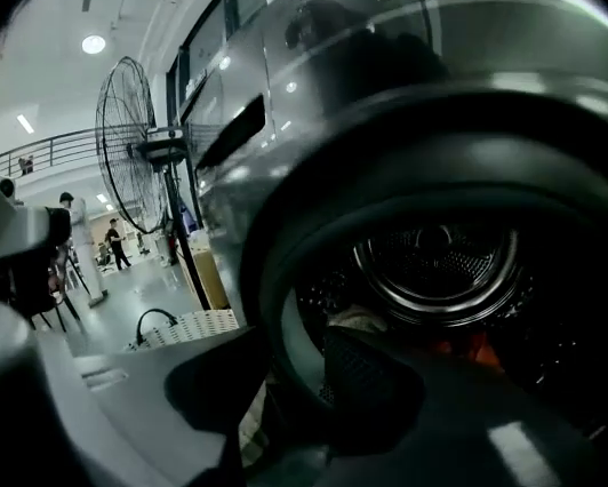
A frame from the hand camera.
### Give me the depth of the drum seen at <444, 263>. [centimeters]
44.0

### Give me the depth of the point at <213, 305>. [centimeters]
98.7

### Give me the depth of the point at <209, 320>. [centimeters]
46.8

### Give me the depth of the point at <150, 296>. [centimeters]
149.2

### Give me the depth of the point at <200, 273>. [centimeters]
92.9

